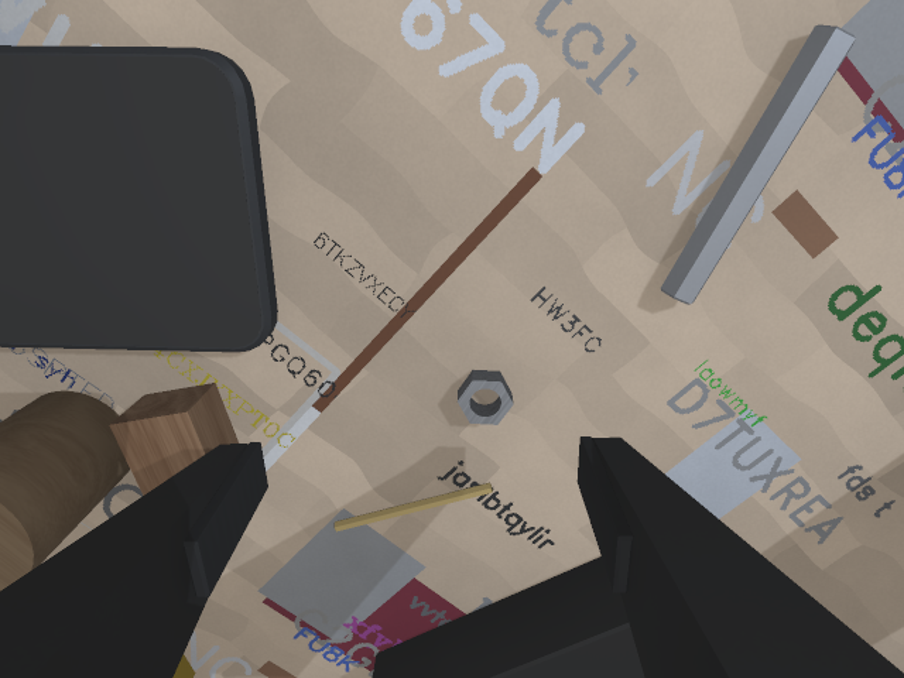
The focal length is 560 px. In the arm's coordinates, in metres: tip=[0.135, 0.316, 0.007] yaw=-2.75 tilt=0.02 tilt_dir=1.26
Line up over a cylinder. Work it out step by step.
Cylinder: at (52, 475)
Going straight down, the gripper lands at: (432, 381)
Error right in the image ≈ -0.089 m
Error up in the image ≈ -0.010 m
Image right, in the arm's axes = (cos(yaw), sin(yaw)) = (cos(-2.75), sin(-2.75)) = (-0.924, -0.382)
Image up, in the arm's axes = (-sin(yaw), cos(yaw)) = (0.382, -0.924)
Move = error right × image right + error up × image up = -0.089 × (-0.924, -0.382) + (-0.010) × (0.382, -0.924) = (0.078, 0.043) m
New position = tip + move = (0.135, 0.316) + (0.078, 0.043) = (0.213, 0.359) m
Distance to move = √(0.078² + 0.043²) = 0.089 m
Lined up to begin with (within 0.02 m)? 0.089 ≥ 0.02, so no
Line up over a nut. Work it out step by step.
Nut: at (485, 410)
Going straight down, the gripper lands at: (432, 381)
Error right in the image ≈ 0.014 m
Error up in the image ≈ -0.007 m
Image right, in the arm's axes = (cos(yaw), sin(yaw)) = (cos(-2.75), sin(-2.75)) = (-0.924, -0.382)
Image up, in the arm's axes = (-sin(yaw), cos(yaw)) = (0.382, -0.924)
Move = error right × image right + error up × image up = 0.014 × (-0.924, -0.382) + (-0.007) × (0.382, -0.924) = (-0.016, 0.001) m
New position = tip + move = (0.135, 0.316) + (-0.016, 0.001) = (0.119, 0.317) m
Distance to move = √((-0.016)² + 0.001²) = 0.016 m
Lined up to begin with (within 0.02 m)? 0.016 < 0.02, so yes
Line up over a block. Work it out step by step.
Block: at (171, 431)
Going straight down, the gripper lands at: (432, 381)
Error right in the image ≈ -0.065 m
Error up in the image ≈ -0.005 m
Image right, in the arm's axes = (cos(yaw), sin(yaw)) = (cos(-2.75), sin(-2.75)) = (-0.924, -0.382)
Image up, in the arm's axes = (-sin(yaw), cos(yaw)) = (0.382, -0.924)
Move = error right × image right + error up × image up = -0.065 × (-0.924, -0.382) + (-0.005) × (0.382, -0.924) = (0.058, 0.029) m
New position = tip + move = (0.135, 0.316) + (0.058, 0.029) = (0.193, 0.345) m
Distance to move = √(0.058² + 0.029²) = 0.065 m
Lined up to begin with (within 0.02 m)? 0.065 ≥ 0.02, so no
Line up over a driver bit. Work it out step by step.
Driver bit: at (414, 506)
Going straight down, the gripper lands at: (432, 381)
Error right in the image ≈ -0.007 m
Error up in the image ≈ -0.039 m
Image right, in the arm's axes = (cos(yaw), sin(yaw)) = (cos(-2.75), sin(-2.75)) = (-0.924, -0.382)
Image up, in the arm's axes = (-sin(yaw), cos(yaw)) = (0.382, -0.924)
Move = error right × image right + error up × image up = -0.007 × (-0.924, -0.382) + (-0.039) × (0.382, -0.924) = (-0.008, 0.039) m
New position = tip + move = (0.135, 0.316) + (-0.008, 0.039) = (0.127, 0.355) m
Distance to move = √((-0.008)² + 0.039²) = 0.040 m
Lined up to begin with (within 0.02 m)? 0.040 ≥ 0.02, so no
